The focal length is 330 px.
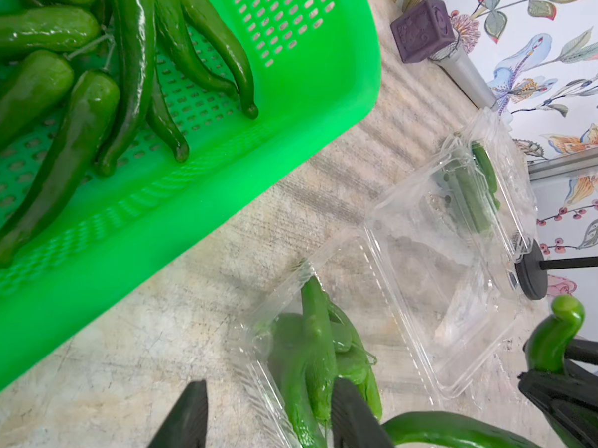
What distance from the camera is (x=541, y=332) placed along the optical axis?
162 mm

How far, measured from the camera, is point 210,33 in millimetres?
226

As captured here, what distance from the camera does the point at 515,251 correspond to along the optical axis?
61.9 centimetres

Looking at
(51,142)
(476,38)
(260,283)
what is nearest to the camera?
(51,142)

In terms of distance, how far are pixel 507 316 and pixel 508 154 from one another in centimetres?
32.6

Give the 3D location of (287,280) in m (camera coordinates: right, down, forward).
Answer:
(-0.011, 0.041, 0.265)

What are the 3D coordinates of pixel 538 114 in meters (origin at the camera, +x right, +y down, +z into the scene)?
(0.463, -0.202, 0.686)

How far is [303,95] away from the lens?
252 mm

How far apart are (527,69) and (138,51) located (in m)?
0.649

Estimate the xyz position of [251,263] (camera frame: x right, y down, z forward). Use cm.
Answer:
(-3.6, 2.7, 24.8)

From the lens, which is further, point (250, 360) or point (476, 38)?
point (476, 38)

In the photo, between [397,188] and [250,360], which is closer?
[250,360]

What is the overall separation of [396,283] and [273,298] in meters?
0.172

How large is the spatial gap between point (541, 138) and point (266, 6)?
745 mm

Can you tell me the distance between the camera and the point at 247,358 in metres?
0.232

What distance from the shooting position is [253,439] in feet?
0.742

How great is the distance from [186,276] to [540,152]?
2.857 feet

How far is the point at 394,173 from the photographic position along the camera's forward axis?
1.335 ft

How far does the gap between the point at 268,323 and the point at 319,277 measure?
0.217ft

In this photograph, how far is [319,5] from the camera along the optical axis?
8.94 inches

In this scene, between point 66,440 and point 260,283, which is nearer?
point 66,440

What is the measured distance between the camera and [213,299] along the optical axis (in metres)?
0.223

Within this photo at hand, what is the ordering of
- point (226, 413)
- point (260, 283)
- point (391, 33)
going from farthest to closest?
point (391, 33) → point (260, 283) → point (226, 413)
